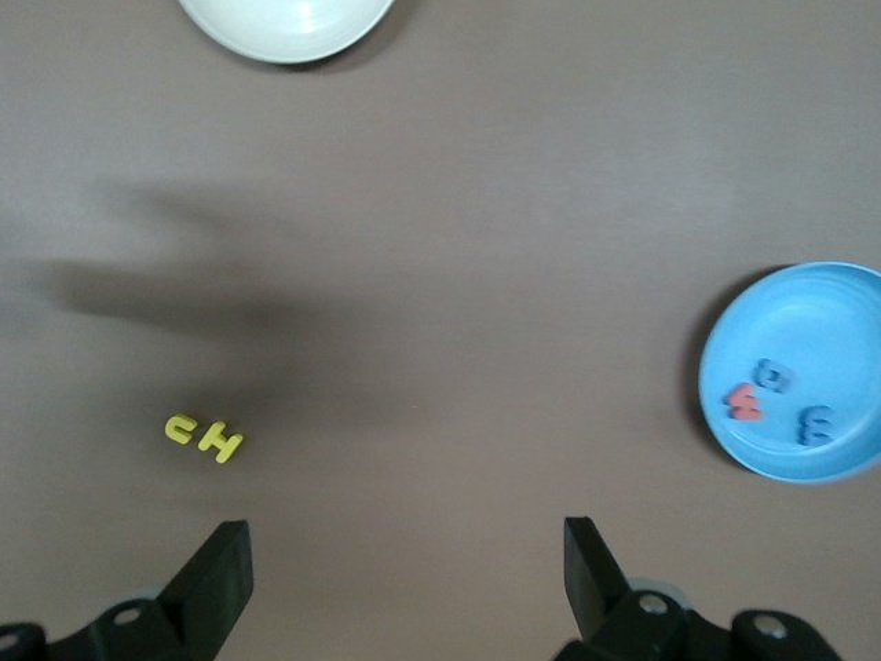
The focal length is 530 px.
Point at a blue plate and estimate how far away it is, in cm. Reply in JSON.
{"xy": [790, 364], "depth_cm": 47.7}
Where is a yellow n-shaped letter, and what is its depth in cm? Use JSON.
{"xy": [179, 427], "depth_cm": 49.9}
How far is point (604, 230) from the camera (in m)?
0.467
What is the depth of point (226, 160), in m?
0.463
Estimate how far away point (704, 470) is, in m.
0.500
